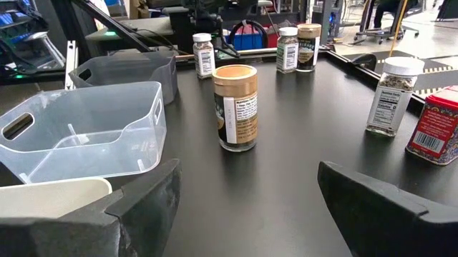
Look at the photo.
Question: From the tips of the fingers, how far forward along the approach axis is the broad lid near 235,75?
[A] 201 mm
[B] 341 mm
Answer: A

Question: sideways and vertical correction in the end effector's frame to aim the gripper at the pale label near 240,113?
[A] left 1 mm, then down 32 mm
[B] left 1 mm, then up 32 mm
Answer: A

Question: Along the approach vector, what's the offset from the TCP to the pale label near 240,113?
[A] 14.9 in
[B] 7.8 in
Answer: B

